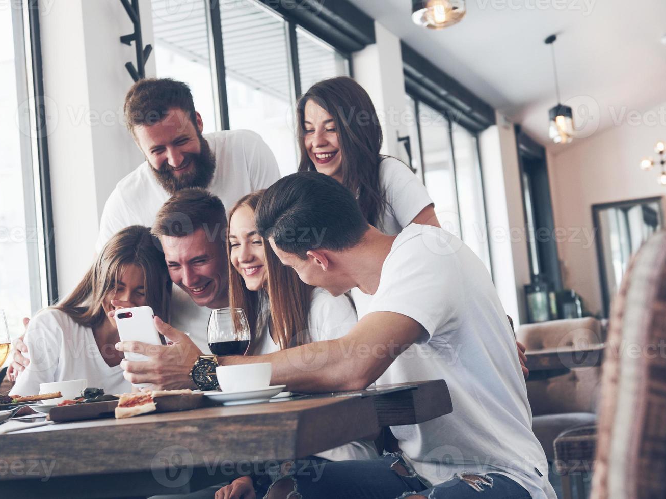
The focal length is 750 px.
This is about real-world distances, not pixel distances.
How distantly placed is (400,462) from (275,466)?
277 millimetres

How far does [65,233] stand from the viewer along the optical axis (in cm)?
312

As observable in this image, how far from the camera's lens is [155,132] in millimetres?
2543

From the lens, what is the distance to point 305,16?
194 inches

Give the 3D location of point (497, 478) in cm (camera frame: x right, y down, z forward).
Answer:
(29, 41, 134)

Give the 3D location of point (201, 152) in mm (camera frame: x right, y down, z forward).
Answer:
(-467, -343, 2676)

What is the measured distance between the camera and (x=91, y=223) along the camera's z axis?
3.05 metres

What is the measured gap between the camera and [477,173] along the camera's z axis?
8.85 metres

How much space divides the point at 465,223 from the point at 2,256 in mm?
6012

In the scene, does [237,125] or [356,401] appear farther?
[237,125]

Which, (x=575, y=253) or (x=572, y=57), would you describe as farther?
(x=575, y=253)

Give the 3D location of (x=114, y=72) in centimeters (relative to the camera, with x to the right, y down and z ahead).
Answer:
(-92, -75, 320)

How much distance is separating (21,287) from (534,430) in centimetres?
232

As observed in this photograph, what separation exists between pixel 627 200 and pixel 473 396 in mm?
10439

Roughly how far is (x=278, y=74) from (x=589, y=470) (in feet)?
10.1

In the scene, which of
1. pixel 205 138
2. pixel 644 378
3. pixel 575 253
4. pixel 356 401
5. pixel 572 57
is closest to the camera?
pixel 644 378

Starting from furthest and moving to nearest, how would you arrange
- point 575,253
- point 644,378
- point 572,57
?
point 575,253, point 572,57, point 644,378

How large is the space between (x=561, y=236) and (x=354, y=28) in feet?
22.3

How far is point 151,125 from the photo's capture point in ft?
8.32

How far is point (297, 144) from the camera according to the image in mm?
2697

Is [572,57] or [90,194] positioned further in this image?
[572,57]

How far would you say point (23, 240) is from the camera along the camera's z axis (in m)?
3.04

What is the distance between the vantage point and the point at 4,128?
3.02 metres
